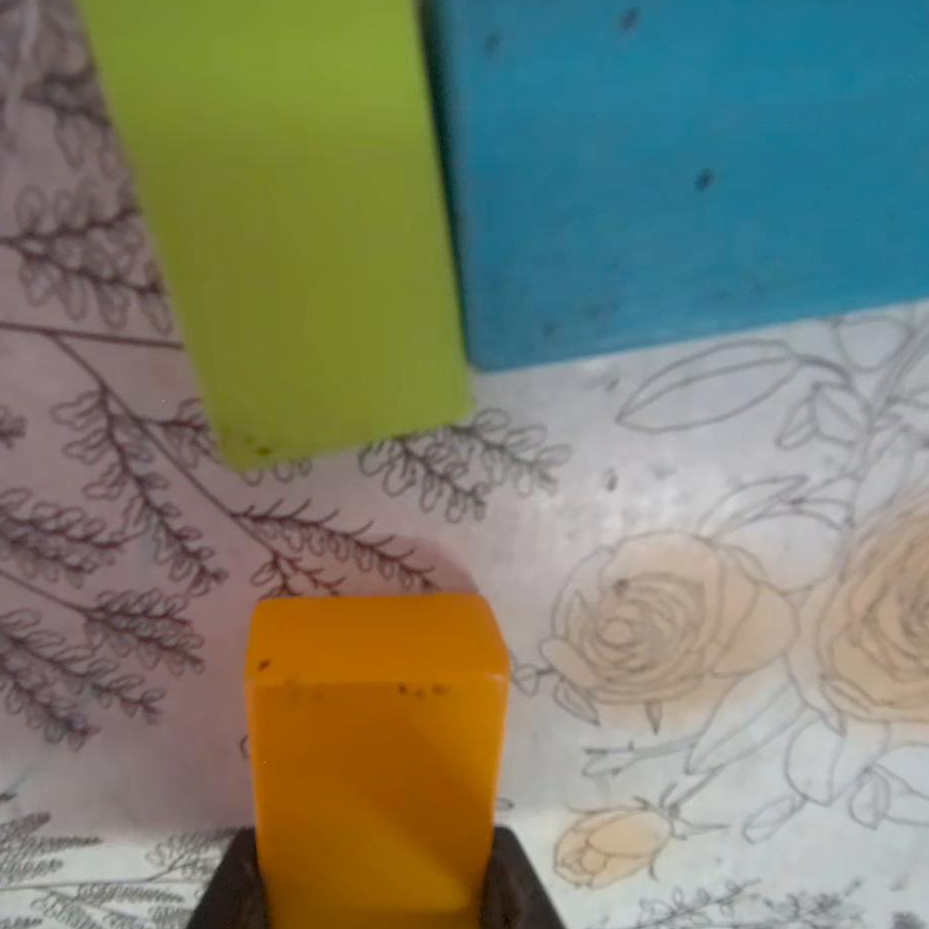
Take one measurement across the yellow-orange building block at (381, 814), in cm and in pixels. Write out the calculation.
Physical size ≈ 2.7 cm
Edges: (256, 818), (493, 811)
Size in pixels = √((493 − 256)² + (818 − 811)²) = 237 px
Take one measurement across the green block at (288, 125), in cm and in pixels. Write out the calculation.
Physical size ≈ 2.3 cm
Edges: (129, 161), (430, 94)
Size in pixels = √((430 − 129)² + (161 − 94)²) = 308 px
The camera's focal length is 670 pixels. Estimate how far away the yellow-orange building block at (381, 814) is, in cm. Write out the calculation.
Depth = focal length × physical size / size in pixels = 670 × 2.7 / 237 = 7.6 cm
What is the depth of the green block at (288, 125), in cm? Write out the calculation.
Depth = focal length × physical size / size in pixels = 670 × 2.3 / 308 = 5.0 cm
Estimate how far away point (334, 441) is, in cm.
6.1
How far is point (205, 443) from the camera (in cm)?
7.2
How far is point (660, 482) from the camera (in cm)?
7.8
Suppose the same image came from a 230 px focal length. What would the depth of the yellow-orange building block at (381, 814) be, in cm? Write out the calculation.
Depth = focal length × physical size / size in pixels = 230 × 2.7 / 237 = 2.6 cm
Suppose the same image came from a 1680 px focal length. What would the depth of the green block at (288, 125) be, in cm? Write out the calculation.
Depth = focal length × physical size / size in pixels = 1680 × 2.3 / 308 = 12.5 cm
